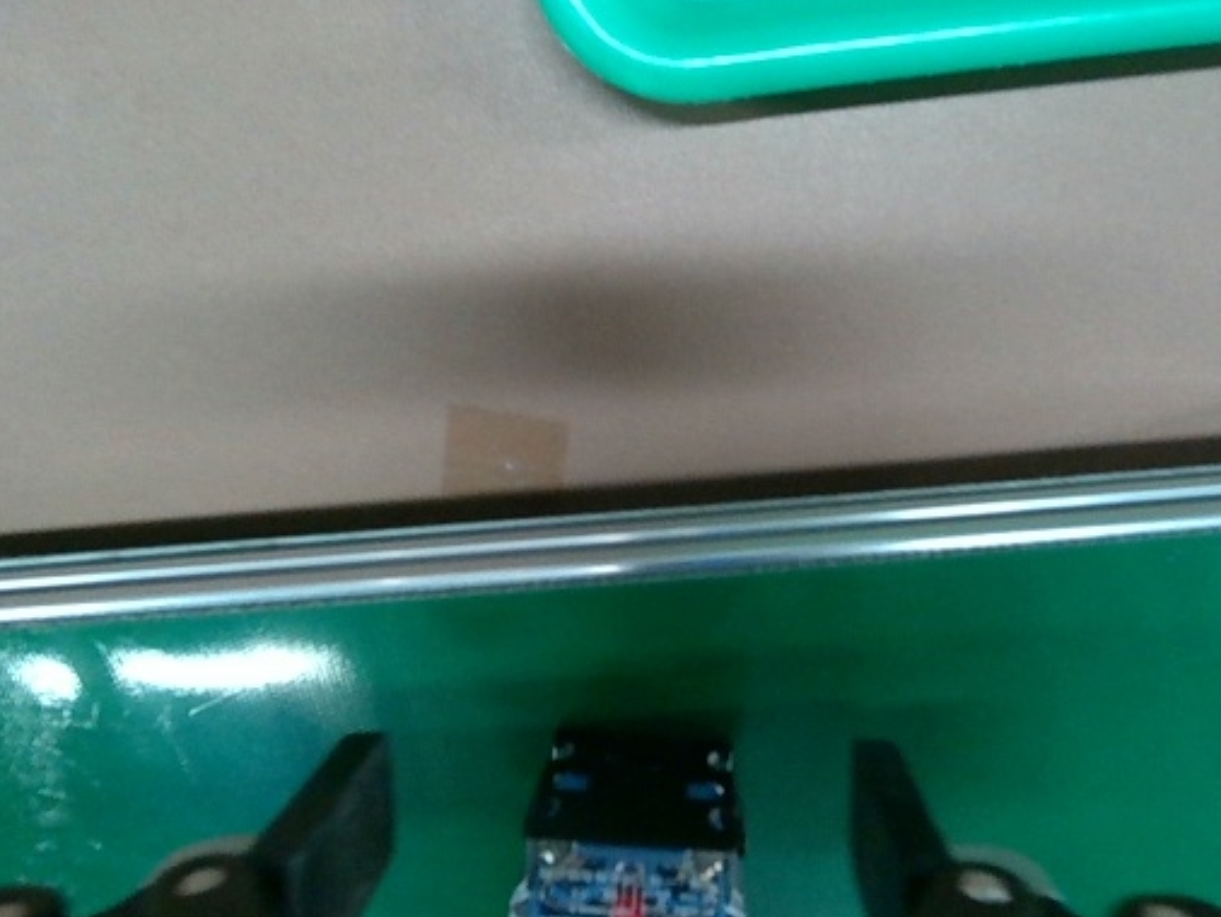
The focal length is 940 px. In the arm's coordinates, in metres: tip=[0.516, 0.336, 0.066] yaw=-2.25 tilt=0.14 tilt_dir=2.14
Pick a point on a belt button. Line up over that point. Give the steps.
Belt button: pixel (631, 855)
Where the gripper would land: (627, 775)
Offset right in the image ≈ 0.001 m
Offset up in the image ≈ -0.008 m
Image right, in the arm's axes = (cos(yaw), sin(yaw)) = (cos(-2.25), sin(-2.25)) = (-0.628, -0.778)
Image up, in the arm's axes = (-sin(yaw), cos(yaw)) = (0.778, -0.628)
Move = offset right · image right + offset up · image up = 0.001 · (-0.628, -0.778) + (-0.008) · (0.778, -0.628) = (-0.007, 0.004) m
New position = tip + move = (0.516, 0.336) + (-0.007, 0.004) = (0.509, 0.340) m
Distance to move = √((-0.007)² + 0.004²) = 0.008 m
Lined up already (within 0.02 m)? 0.008 < 0.02, so yes
